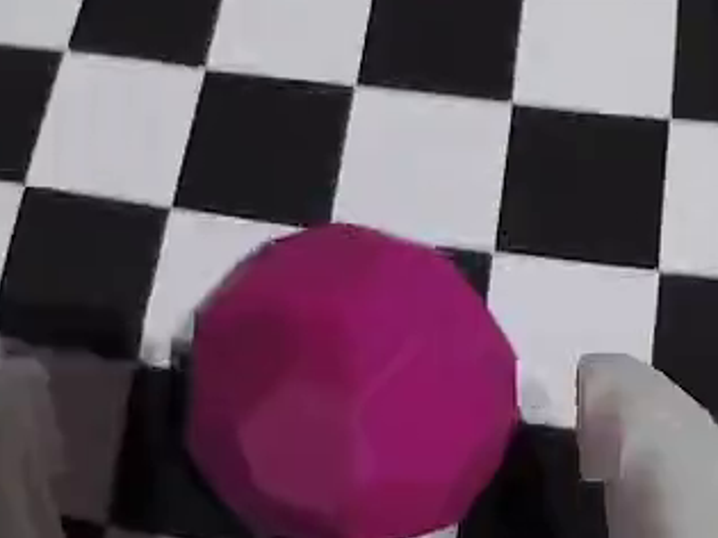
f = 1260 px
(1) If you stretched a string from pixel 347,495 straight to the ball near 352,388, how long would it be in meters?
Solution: 0.010 m.
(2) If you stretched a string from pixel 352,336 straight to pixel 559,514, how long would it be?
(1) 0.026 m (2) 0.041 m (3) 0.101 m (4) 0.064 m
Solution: 2
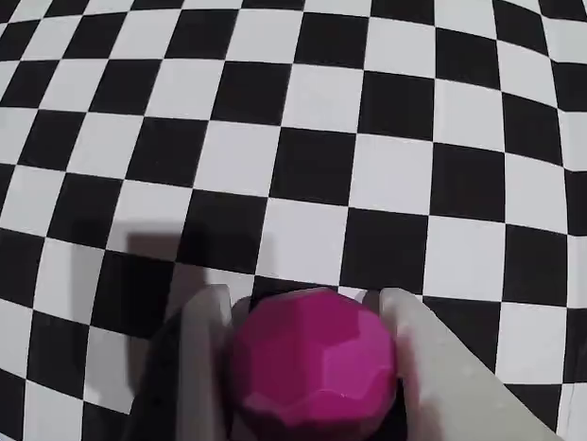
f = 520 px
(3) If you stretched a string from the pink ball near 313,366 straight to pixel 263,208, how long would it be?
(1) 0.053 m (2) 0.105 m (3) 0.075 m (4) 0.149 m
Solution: 1
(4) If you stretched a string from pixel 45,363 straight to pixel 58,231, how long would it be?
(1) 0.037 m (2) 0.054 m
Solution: 1
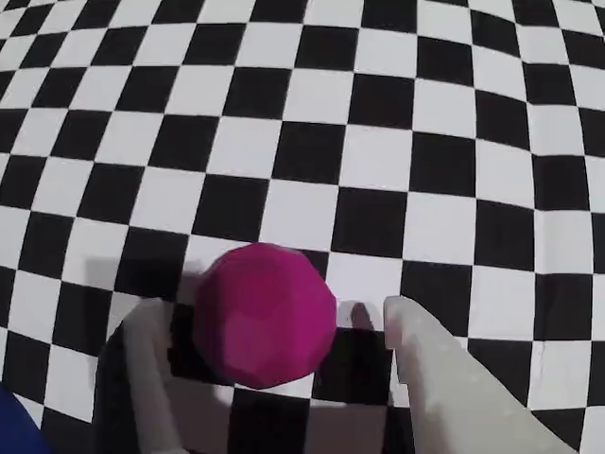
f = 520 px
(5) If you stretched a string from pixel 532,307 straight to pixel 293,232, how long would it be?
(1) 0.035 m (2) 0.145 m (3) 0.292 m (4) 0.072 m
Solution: 4
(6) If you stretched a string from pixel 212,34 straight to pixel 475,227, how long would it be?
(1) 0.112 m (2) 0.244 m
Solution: 1
